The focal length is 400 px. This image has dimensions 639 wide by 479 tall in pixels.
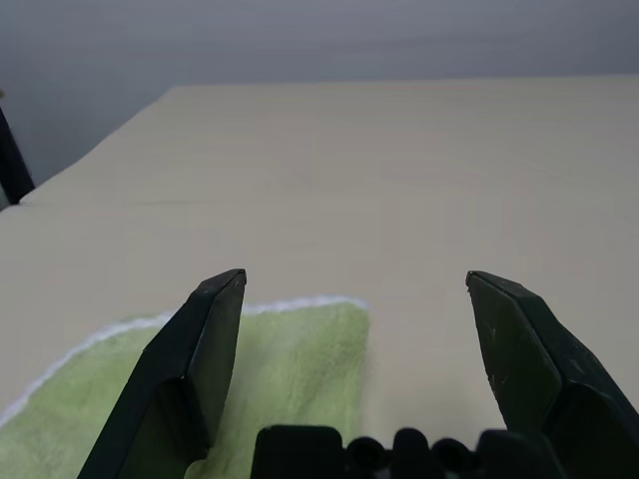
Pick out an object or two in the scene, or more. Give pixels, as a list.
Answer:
- towel (290, 375)

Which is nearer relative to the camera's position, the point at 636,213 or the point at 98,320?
the point at 98,320

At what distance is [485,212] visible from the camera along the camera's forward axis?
1.214 feet

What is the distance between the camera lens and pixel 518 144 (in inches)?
20.90

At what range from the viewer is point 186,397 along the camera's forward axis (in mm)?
79

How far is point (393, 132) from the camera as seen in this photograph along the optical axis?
58.7 centimetres

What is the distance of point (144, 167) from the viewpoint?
49.5 centimetres

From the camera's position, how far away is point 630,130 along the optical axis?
572mm

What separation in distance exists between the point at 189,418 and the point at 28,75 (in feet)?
4.163

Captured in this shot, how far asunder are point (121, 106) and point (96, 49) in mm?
137

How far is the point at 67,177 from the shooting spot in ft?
1.556

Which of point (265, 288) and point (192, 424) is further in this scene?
point (265, 288)

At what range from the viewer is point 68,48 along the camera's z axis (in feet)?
3.120

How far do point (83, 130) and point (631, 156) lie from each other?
3.994 feet

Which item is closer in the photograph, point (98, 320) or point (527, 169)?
point (98, 320)

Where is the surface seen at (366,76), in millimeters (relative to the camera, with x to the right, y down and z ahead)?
(106, -379, 881)

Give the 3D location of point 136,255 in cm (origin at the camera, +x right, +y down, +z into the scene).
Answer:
(-15.0, 0.9, 32.2)

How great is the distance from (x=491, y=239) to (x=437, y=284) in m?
0.086
